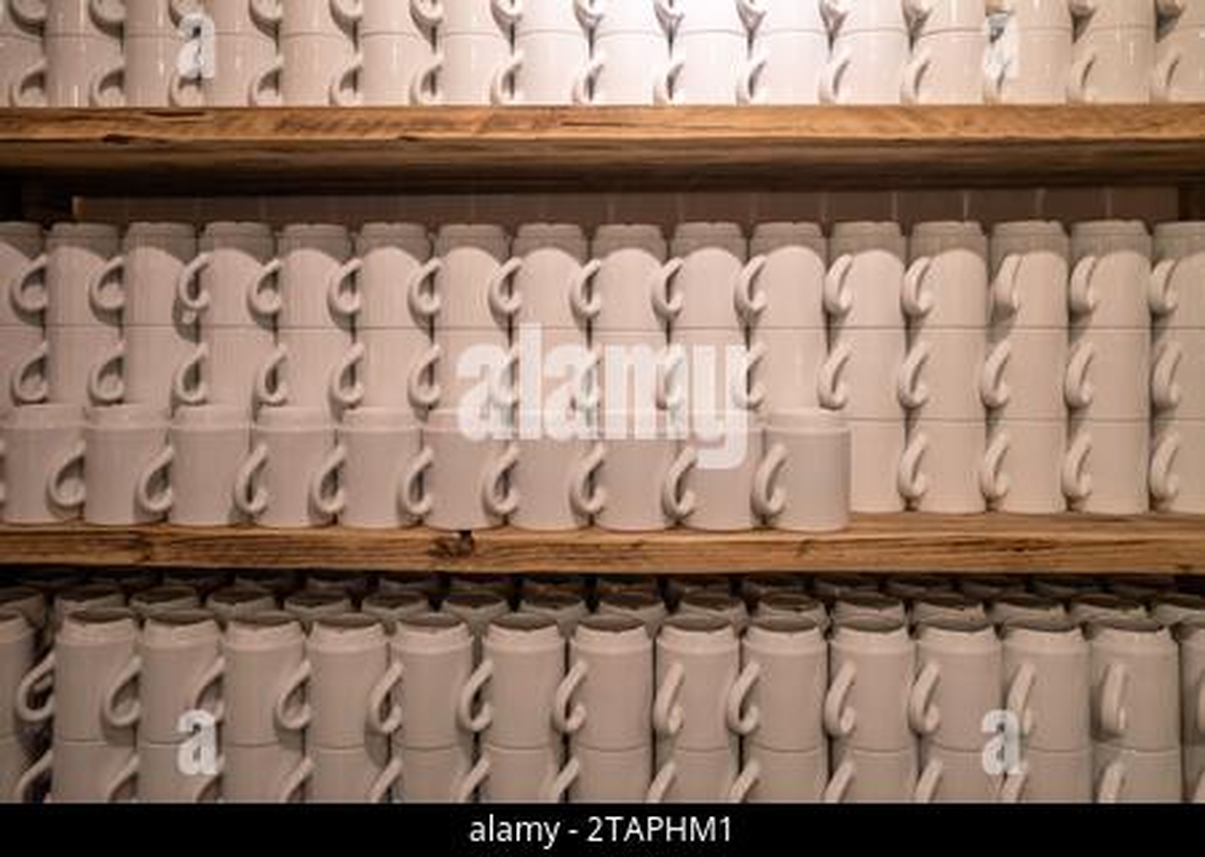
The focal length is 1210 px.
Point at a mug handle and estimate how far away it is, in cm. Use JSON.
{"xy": [566, 700], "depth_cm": 106.5}
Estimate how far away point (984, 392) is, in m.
1.100
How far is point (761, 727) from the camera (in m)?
1.070
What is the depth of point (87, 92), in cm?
113.1
